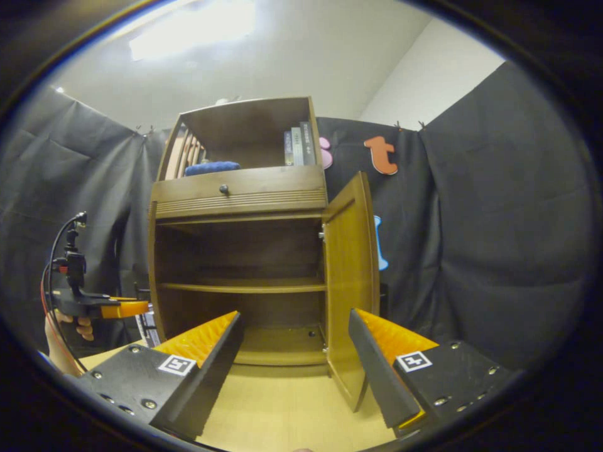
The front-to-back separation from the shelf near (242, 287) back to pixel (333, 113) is 199 centimetres.
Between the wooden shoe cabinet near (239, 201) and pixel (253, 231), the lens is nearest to the wooden shoe cabinet near (239, 201).
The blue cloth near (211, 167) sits 60 centimetres from the camera.
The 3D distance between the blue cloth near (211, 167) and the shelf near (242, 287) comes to 45 centimetres.
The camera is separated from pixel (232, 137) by 94 centimetres.
